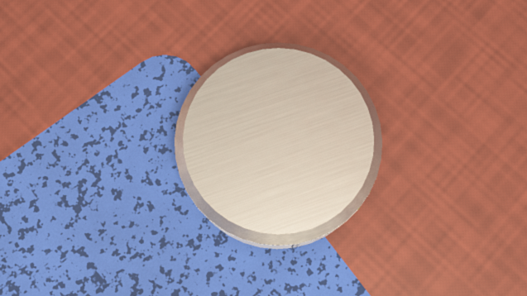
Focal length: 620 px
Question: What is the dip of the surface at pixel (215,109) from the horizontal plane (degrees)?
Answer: 0

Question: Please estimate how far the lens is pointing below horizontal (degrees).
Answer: 78

